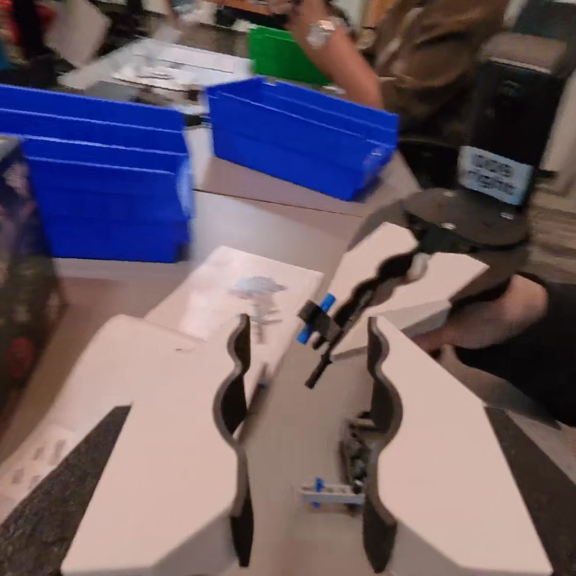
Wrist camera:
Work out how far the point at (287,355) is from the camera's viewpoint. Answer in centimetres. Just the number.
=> 38.2
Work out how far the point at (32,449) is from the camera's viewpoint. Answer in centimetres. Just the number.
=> 27.0
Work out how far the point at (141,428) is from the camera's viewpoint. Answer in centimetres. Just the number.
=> 8.6
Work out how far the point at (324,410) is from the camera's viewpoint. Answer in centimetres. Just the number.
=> 33.0
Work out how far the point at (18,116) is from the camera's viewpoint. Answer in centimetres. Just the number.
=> 56.4
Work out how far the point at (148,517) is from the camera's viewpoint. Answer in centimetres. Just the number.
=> 6.5
